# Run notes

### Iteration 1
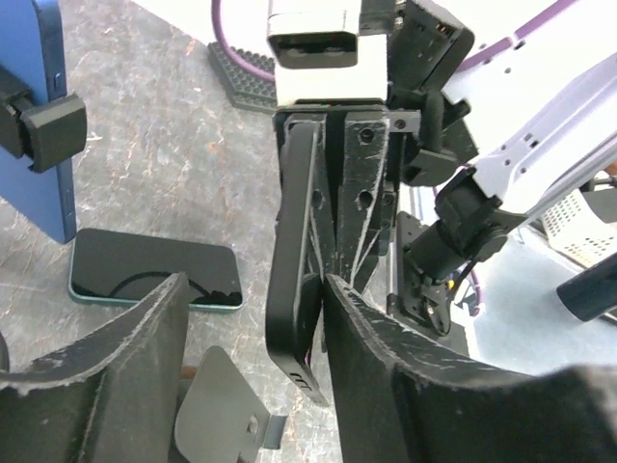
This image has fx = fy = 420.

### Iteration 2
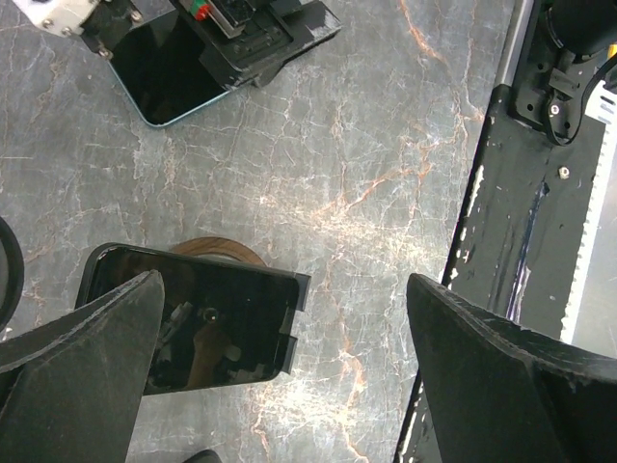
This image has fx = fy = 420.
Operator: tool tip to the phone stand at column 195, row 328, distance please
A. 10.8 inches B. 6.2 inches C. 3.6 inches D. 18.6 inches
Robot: C
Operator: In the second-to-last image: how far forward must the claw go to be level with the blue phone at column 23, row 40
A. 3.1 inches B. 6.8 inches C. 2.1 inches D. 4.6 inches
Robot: C

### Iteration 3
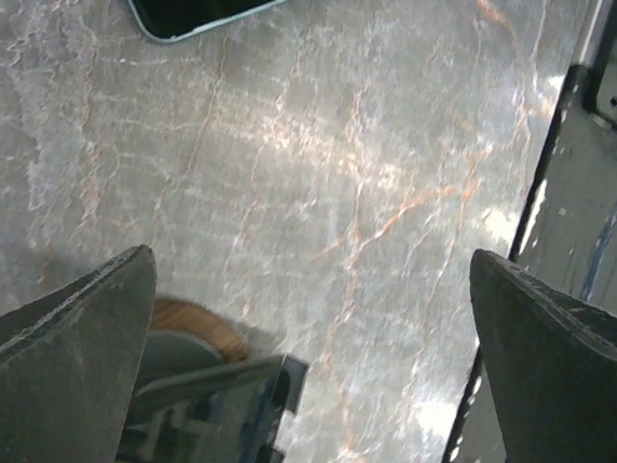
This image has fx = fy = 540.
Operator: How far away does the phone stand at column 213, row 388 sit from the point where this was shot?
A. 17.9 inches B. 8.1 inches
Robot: B
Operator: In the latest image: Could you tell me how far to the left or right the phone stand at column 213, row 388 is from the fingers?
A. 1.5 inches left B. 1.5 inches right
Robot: A
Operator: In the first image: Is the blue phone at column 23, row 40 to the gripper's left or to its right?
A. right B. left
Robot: B
